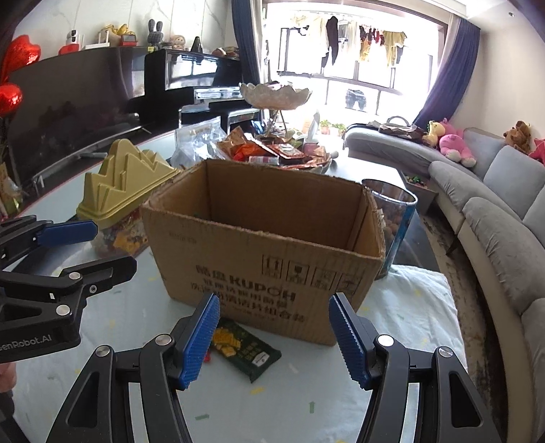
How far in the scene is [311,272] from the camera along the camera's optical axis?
0.166m

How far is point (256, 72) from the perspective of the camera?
2.175 metres

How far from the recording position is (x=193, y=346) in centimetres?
7.1

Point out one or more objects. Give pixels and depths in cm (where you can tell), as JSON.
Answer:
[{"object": "gold peaked lid", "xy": [123, 189], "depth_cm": 29.7}, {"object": "dark green snack packet", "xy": [247, 347], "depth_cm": 21.2}, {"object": "grey sofa", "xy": [504, 233]}, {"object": "glass canister", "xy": [396, 223]}]

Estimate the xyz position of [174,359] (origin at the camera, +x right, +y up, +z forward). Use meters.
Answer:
(-0.036, -0.049, 0.062)

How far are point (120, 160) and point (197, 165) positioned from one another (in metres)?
0.152

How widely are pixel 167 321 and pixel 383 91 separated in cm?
422.6

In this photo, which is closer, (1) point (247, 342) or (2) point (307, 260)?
(2) point (307, 260)

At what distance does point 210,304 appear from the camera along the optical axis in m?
0.097

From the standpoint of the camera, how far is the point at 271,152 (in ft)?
1.557

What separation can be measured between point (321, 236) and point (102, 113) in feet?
5.840

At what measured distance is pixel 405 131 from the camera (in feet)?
5.382

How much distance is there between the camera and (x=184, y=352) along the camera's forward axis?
0.064 m

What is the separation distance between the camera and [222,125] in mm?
1865

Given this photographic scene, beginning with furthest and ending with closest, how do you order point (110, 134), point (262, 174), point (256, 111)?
point (256, 111) → point (110, 134) → point (262, 174)

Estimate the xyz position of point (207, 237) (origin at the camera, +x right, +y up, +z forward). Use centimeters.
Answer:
(-5.4, -1.3, 17.9)

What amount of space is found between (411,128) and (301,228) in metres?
2.107

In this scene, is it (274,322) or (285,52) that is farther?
(285,52)
